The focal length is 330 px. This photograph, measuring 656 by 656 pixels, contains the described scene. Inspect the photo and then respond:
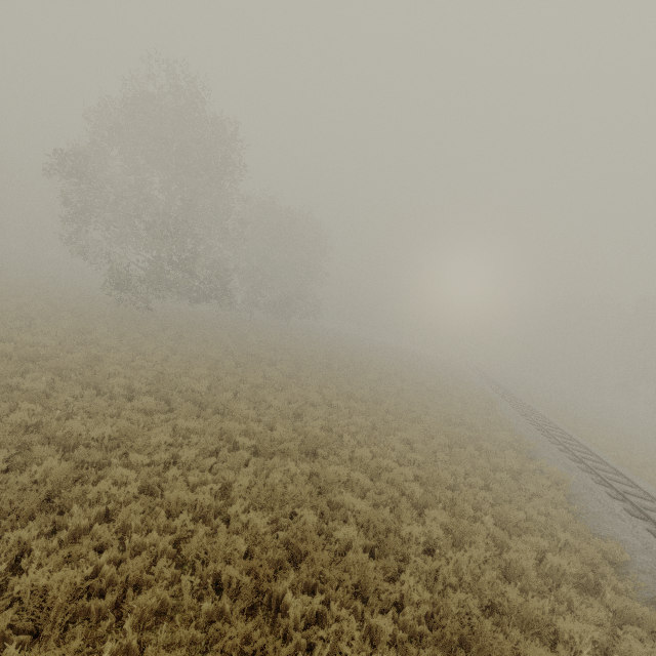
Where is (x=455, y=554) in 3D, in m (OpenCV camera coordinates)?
(2.91, 5.16, 7.49)

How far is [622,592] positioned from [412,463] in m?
5.73

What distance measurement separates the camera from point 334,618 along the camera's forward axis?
4.97 meters

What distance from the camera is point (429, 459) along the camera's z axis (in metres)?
12.0

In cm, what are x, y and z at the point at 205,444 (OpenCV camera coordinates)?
(-346, 329, 927)

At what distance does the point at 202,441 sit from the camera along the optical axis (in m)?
9.35

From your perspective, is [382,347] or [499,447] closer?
[499,447]

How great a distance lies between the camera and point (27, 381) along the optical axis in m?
10.0

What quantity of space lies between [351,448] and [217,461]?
460cm

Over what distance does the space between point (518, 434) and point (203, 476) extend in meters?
18.6

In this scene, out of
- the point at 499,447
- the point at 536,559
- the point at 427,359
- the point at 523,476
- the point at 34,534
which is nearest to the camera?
the point at 34,534

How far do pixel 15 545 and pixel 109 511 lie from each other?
59.2 inches

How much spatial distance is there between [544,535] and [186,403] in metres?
11.7

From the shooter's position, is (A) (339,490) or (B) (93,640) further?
(A) (339,490)

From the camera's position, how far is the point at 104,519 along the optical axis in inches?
247

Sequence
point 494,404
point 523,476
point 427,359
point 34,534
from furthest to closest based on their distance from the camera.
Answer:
point 427,359 → point 494,404 → point 523,476 → point 34,534

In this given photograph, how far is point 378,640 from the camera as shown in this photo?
521 cm

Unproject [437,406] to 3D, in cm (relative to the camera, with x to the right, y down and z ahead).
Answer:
(705, 506, 2117)

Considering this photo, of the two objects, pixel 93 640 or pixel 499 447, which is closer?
pixel 93 640

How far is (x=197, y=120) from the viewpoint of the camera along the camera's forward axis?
23203 millimetres

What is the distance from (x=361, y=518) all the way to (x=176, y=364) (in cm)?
1150
